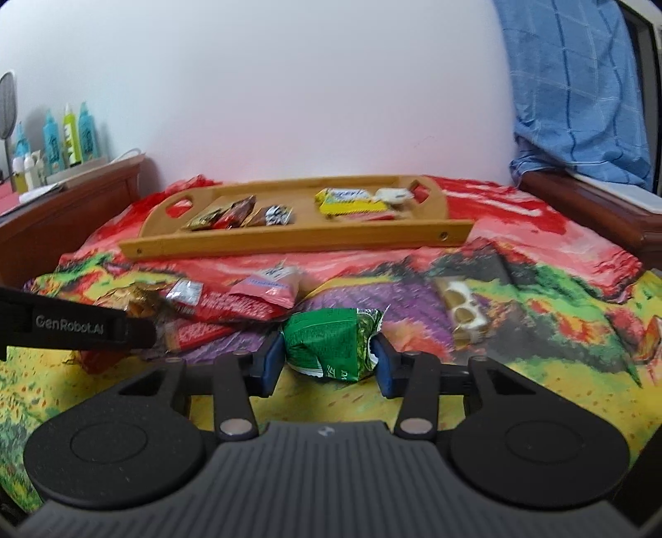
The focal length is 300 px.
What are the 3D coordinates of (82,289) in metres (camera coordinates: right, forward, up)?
(-0.280, 0.269, -0.030)

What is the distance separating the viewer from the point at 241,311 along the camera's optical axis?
19.0 cm

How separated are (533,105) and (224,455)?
0.778 metres

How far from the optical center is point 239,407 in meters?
0.064

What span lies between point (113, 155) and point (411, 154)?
832 millimetres

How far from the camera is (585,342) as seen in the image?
0.160m

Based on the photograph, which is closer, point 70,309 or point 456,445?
point 456,445

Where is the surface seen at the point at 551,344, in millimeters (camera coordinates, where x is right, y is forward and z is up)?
(153, 166, -56)

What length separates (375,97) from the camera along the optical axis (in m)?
0.623

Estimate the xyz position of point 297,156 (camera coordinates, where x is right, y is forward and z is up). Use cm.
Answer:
(-7.1, 70.0, 25.3)

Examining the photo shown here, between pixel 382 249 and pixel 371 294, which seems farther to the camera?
pixel 382 249

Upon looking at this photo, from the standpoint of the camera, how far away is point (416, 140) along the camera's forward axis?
65.9cm

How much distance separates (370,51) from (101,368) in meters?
0.728

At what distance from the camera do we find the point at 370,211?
1.154 ft

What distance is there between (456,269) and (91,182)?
2.200 feet

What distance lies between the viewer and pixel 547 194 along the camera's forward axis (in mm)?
483

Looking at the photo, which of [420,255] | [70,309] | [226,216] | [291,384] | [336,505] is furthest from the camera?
[226,216]

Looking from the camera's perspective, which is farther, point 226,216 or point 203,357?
point 226,216

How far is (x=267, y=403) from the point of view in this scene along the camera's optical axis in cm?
15.3

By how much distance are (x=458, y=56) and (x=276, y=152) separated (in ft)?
1.639

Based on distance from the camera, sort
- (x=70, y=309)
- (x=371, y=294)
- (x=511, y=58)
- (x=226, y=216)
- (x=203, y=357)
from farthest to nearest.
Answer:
(x=511, y=58) → (x=226, y=216) → (x=371, y=294) → (x=203, y=357) → (x=70, y=309)

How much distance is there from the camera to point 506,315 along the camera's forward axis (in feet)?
0.632

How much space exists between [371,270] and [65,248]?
56.0cm
